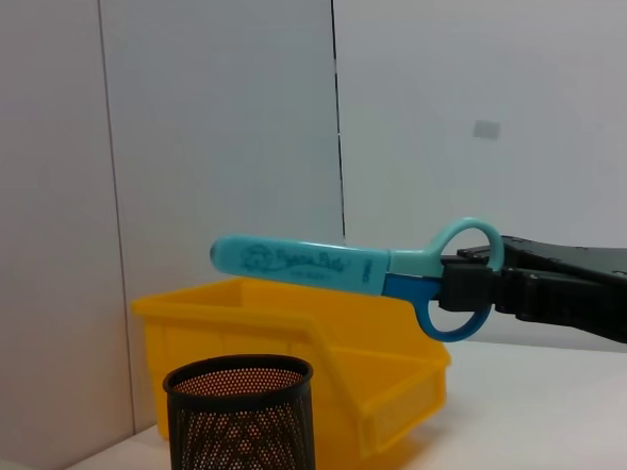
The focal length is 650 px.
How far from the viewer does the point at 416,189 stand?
2.797 ft

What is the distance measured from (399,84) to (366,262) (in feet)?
1.79

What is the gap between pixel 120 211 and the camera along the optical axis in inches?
21.81

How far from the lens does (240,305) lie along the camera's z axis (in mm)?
632

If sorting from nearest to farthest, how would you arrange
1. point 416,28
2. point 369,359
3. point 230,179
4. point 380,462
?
point 380,462, point 369,359, point 230,179, point 416,28

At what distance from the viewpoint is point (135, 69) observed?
0.57 m

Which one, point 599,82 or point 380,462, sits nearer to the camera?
point 380,462

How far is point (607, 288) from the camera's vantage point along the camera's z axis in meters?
0.33

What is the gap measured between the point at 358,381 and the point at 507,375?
202 millimetres

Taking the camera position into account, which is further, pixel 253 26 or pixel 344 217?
pixel 344 217

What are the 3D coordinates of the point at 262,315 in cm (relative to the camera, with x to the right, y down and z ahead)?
(-3.5, 5.6, 44.8)

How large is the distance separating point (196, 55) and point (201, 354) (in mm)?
304

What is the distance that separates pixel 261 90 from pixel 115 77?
215 millimetres

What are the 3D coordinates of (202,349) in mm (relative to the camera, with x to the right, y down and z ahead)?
(-85, 88, 494)

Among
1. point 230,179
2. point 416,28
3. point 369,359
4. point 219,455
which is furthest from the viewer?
point 416,28

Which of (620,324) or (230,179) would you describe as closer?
(620,324)

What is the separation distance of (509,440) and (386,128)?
46.6 cm

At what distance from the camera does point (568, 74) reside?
0.76 m

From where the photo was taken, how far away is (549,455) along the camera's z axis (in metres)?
0.48

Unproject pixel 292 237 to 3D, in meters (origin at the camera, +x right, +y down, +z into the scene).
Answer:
(-0.026, 0.003, 0.791)

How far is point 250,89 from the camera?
2.343ft

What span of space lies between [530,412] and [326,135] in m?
0.44

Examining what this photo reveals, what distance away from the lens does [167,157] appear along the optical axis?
603mm
